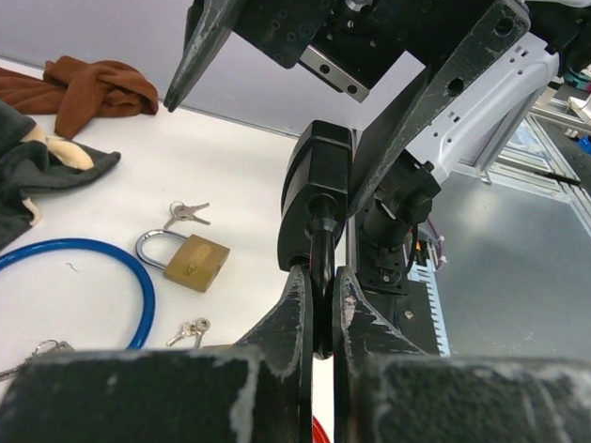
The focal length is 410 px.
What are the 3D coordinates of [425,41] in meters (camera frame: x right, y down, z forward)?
(0.066, -0.091, 0.201)

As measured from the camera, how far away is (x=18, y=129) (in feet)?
1.642

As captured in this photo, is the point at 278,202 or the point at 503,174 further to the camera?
the point at 503,174

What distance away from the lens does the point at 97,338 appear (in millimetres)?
400

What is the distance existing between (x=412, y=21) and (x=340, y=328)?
0.170 meters

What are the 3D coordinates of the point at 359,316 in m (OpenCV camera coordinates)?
(0.015, 0.022, 0.094)

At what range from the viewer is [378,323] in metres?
0.091

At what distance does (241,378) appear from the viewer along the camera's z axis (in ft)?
0.113

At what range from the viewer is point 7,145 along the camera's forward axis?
0.489 m

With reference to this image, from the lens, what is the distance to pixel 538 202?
797 mm

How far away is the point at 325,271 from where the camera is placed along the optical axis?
128mm

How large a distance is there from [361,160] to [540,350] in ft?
1.529

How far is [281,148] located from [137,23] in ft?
1.056

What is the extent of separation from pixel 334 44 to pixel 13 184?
41.0 centimetres

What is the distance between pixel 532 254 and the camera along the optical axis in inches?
26.03

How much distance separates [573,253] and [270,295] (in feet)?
1.889

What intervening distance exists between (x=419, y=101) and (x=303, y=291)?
11.9 cm

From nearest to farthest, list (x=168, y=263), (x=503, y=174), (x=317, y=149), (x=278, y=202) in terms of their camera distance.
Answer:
(x=317, y=149) < (x=168, y=263) < (x=278, y=202) < (x=503, y=174)

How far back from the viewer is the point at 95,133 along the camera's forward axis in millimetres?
613

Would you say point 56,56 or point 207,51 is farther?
point 56,56

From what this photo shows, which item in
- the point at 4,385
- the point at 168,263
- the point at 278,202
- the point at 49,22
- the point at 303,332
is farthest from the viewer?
the point at 49,22

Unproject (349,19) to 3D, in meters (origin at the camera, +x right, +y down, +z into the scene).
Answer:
(0.029, -0.108, 0.214)

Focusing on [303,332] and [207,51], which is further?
[207,51]
